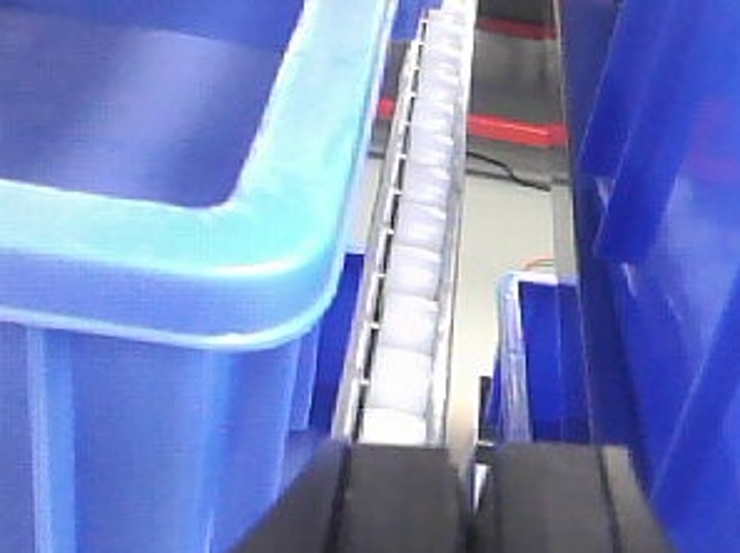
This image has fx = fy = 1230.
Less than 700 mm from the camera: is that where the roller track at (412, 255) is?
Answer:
Yes
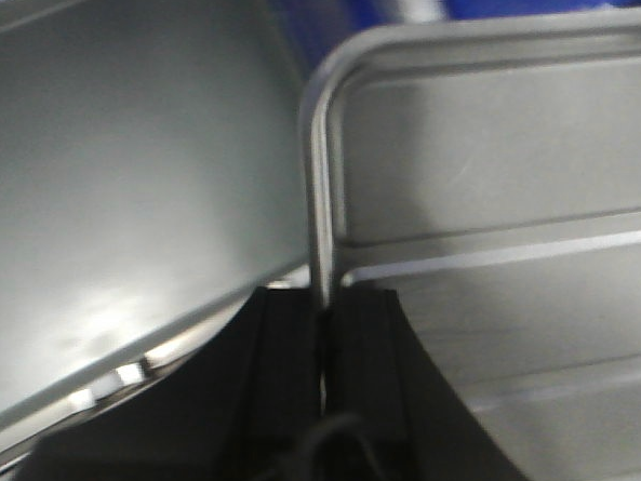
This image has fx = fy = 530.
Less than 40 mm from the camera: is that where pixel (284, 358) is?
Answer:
No
